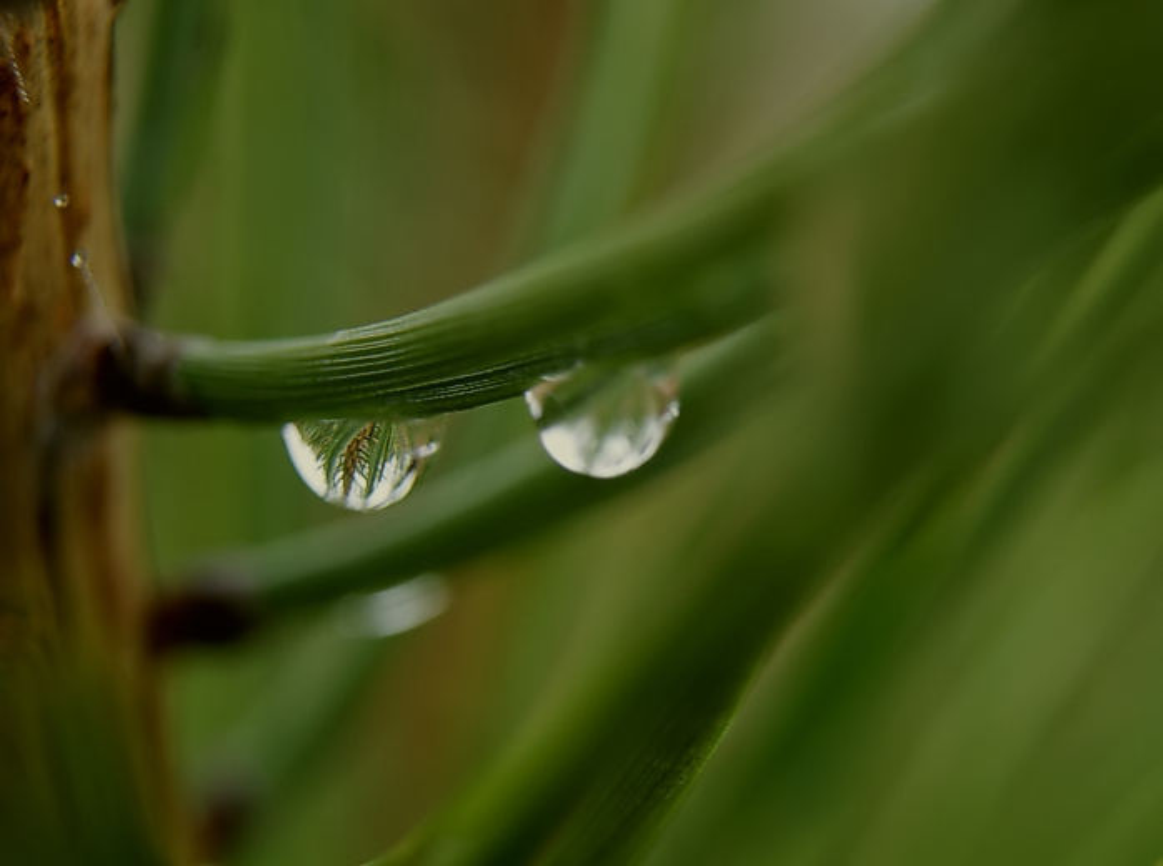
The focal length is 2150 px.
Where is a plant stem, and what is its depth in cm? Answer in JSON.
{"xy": [464, 507], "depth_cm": 3.6}
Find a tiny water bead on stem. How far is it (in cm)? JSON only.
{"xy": [360, 458], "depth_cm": 3.3}
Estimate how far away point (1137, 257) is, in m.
0.030
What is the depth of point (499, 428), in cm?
4.8
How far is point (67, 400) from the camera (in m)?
0.035
